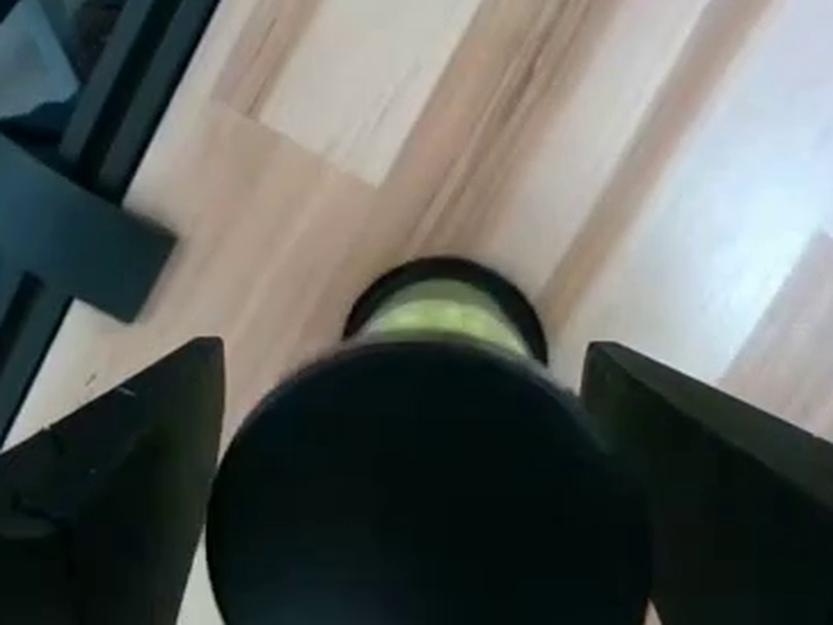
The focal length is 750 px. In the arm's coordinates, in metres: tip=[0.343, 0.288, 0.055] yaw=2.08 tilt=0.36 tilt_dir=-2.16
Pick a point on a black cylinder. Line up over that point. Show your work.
Black cylinder: pixel (429, 513)
Going straight down, the gripper lands at: (409, 373)
Gap right in the picture ≈ 0.005 m
Gap up in the picture ≈ -0.006 m
Picture right, in the arm's axes = (cos(yaw), sin(yaw)) = (cos(2.08), sin(2.08)) = (-0.487, 0.873)
Picture up, in the arm's axes = (-sin(yaw), cos(yaw)) = (-0.873, -0.487)
Move = gap right * picture right + gap up * picture up = 0.005 * (-0.487, 0.873) + (-0.006) * (-0.873, -0.487) = (0.003, 0.007) m
Goal = tip + move = (0.343, 0.288) + (0.003, 0.007) = (0.346, 0.295) m
Length of the move = sqrt(0.003^2 + 0.007^2) = 0.008 m
Lined up before moving (within 0.02 m)? 0.008 < 0.02, so yes
